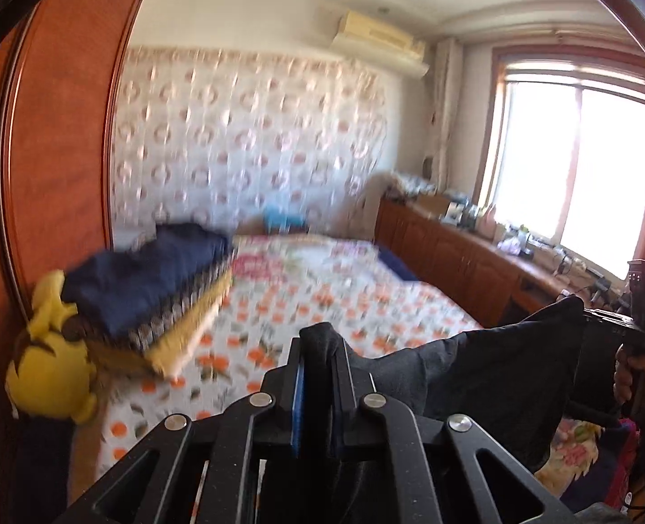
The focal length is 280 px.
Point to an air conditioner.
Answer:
[379, 41]

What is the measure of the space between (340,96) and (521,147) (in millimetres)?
1476

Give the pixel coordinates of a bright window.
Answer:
(568,166)

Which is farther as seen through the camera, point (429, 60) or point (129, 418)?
point (429, 60)

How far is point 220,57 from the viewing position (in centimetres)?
150.8

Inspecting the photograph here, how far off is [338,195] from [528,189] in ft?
5.095

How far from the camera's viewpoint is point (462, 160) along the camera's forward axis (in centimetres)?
200.5

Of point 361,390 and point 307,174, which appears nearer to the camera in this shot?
point 361,390

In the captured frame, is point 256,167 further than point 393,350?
Yes

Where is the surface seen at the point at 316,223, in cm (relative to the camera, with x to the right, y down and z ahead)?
(-5.1, -32.2, 233.2)

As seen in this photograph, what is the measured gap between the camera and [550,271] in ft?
4.216

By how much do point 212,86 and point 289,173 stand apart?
3.071 feet

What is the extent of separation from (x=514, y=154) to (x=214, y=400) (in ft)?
7.705

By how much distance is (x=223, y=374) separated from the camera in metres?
0.320

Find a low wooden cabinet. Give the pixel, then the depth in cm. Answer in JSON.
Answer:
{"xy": [451, 265], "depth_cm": 172.5}

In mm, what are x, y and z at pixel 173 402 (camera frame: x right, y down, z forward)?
(-173, 159, 257)

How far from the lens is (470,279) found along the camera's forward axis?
1572 mm

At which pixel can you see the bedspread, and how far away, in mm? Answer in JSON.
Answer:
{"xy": [325, 301], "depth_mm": 537}

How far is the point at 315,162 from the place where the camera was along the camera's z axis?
213.3 centimetres

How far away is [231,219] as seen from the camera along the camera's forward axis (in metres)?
2.096

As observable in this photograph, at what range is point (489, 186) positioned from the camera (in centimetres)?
187.7

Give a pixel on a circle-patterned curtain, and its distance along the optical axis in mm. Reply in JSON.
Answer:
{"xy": [245, 148], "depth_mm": 1908}
